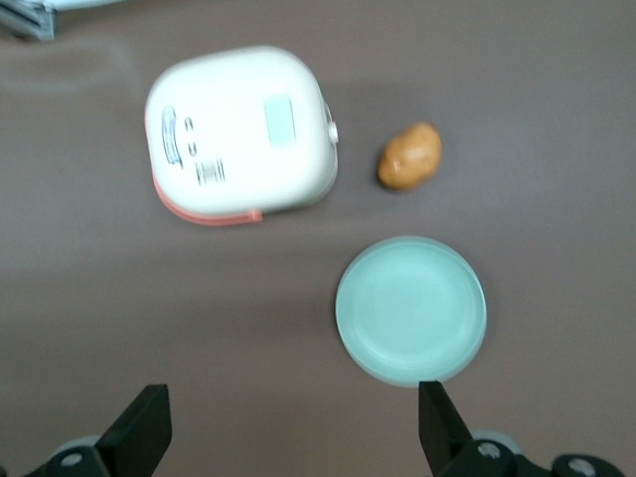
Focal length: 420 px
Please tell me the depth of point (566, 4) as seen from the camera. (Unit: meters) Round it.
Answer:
0.53 meters
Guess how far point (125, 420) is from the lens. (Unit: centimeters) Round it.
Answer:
12 centimeters
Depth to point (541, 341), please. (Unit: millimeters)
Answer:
557 millimeters
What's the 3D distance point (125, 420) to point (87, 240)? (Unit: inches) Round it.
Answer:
24 inches
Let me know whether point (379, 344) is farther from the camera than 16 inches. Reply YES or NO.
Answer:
YES
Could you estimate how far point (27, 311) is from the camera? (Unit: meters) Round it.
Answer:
0.67 meters
